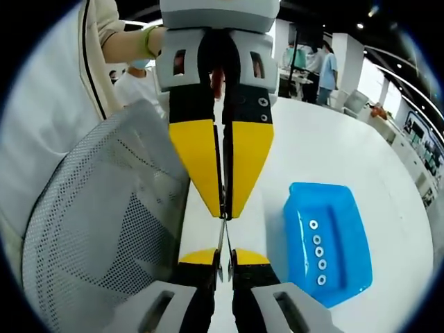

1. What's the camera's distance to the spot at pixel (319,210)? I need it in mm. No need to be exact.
Its depth is about 204 millimeters.
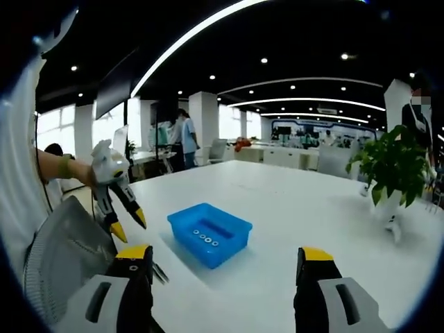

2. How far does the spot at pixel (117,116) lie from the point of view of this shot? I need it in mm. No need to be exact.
Maybe 3080 millimeters.
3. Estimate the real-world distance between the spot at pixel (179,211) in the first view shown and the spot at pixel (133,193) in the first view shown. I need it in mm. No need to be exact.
Just about 85 millimeters.
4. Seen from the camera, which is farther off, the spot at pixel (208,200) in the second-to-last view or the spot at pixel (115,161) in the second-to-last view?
That's the spot at pixel (115,161) in the second-to-last view.
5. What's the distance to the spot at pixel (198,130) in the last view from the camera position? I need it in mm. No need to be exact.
About 3971 millimeters.
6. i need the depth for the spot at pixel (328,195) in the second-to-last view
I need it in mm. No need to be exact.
Roughly 190 millimeters.
